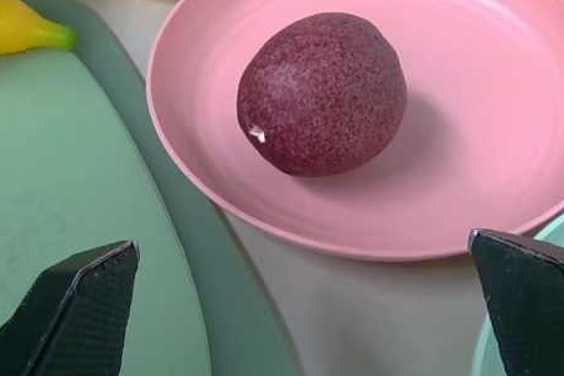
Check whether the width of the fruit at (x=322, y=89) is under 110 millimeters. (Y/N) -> Y
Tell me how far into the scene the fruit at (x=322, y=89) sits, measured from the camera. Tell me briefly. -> Looking through the camera, the fruit at (x=322, y=89) is about 6.5 inches away.
